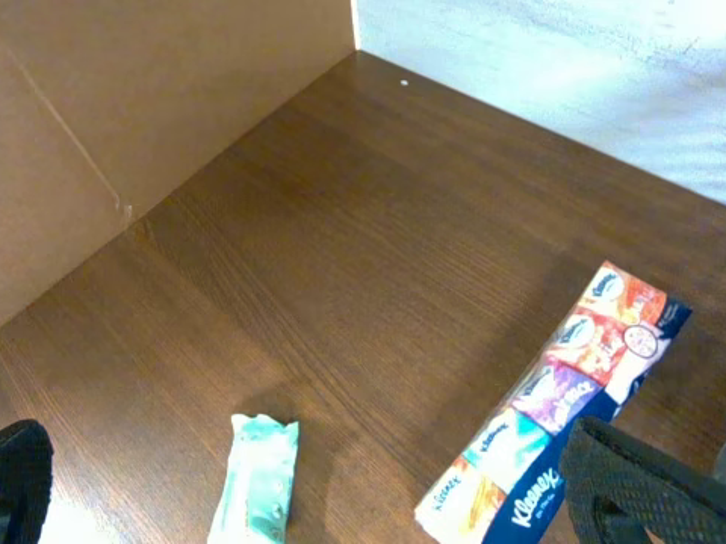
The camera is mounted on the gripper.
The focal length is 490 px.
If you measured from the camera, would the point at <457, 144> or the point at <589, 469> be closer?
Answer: The point at <589, 469>
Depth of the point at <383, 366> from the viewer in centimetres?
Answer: 46.6 centimetres
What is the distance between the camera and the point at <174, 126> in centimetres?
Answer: 56.8 centimetres
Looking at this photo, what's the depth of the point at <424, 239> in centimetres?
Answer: 54.2 centimetres
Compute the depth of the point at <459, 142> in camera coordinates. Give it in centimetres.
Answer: 61.6 centimetres
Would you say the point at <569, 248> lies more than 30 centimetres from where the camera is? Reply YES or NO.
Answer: YES
